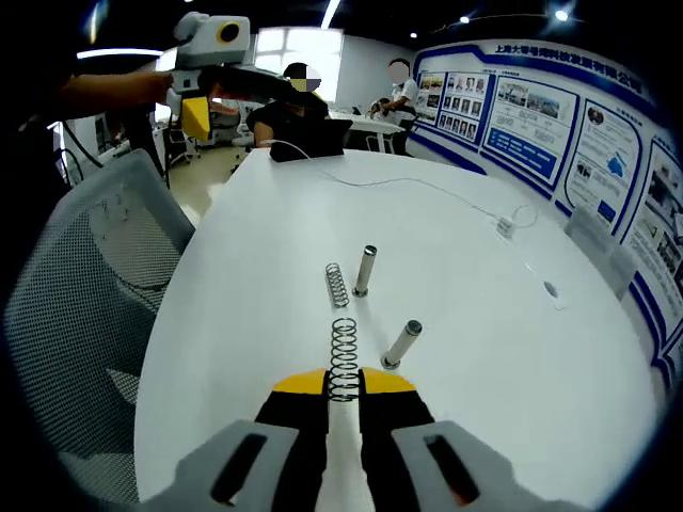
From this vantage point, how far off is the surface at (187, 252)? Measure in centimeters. 25 cm
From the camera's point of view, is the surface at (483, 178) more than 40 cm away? yes
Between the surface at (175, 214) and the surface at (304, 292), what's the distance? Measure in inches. 9 in
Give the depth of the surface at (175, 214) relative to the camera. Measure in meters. 0.25 m
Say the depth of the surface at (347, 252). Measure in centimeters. 28 cm
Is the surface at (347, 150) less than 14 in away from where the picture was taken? no
